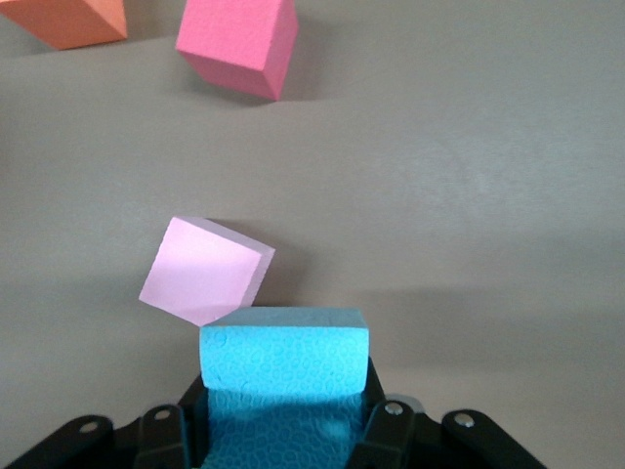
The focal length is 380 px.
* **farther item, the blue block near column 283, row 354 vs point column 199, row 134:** Point column 199, row 134.
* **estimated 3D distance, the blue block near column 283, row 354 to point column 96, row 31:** 295 millimeters.
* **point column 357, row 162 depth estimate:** 291 millimeters.
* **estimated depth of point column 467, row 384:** 290 millimeters.
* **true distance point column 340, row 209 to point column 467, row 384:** 167 millimeters.
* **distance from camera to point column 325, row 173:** 293 millimeters.
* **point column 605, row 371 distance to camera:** 283 millimeters.
